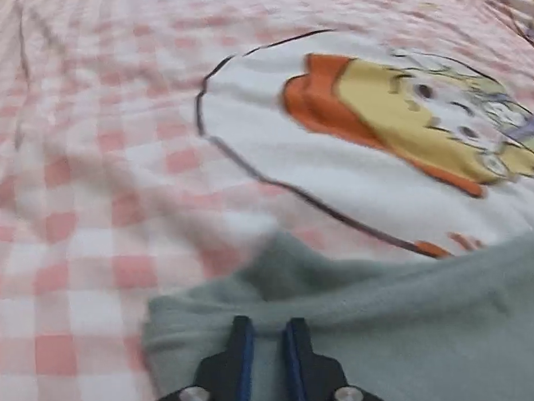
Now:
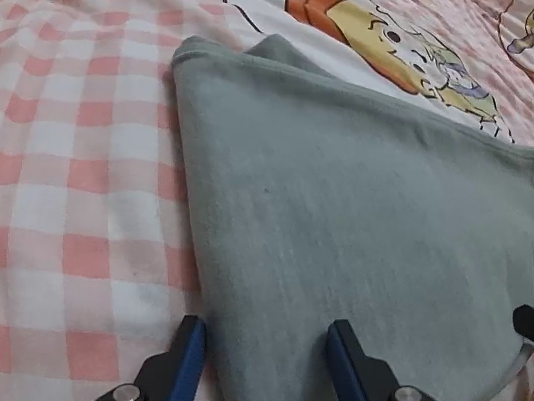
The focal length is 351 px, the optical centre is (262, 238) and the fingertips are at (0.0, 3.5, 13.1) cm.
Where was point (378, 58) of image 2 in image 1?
[419, 145]
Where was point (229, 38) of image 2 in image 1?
[212, 234]
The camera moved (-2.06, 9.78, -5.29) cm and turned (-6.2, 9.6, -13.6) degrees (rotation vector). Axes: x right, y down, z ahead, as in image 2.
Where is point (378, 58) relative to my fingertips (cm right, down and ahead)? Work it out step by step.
In image 1: (419, 145)
Lens distortion: too large to triangulate
Depth ≈ 26.6 cm
Right of the camera ≈ 10.1 cm
Down from the camera ≈ -15.7 cm
From the fingertips = (right, down, depth) - fingertips = (10.1, -15.7, 26.6) - (0.0, 3.5, 13.1) = (10.1, -19.2, 13.5) cm
Between the fingers? no
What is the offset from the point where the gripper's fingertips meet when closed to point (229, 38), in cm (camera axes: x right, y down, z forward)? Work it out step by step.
In image 1: (212, 234)
Lens distortion: too large to triangulate
Depth ≈ 19.7 cm
Right of the camera ≈ -2.1 cm
Down from the camera ≈ -12.7 cm
From the fingertips = (right, down, depth) - fingertips = (-2.1, -12.7, 19.7) - (0.0, 3.5, 13.1) = (-2.1, -16.2, 6.6) cm
Between the fingers? no
